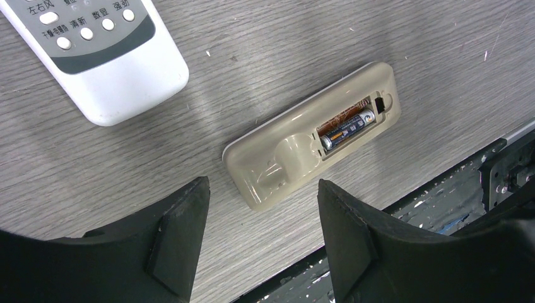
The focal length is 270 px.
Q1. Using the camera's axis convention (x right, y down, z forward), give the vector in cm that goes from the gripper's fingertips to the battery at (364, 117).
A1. (6.9, -4.2, 3.6)

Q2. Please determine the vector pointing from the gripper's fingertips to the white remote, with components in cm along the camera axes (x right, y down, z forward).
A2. (-7.0, -6.7, -3.0)

